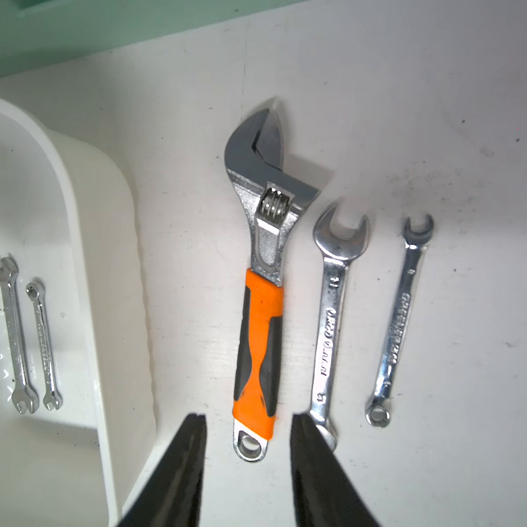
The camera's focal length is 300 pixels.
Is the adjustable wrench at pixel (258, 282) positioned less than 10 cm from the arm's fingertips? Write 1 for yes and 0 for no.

1

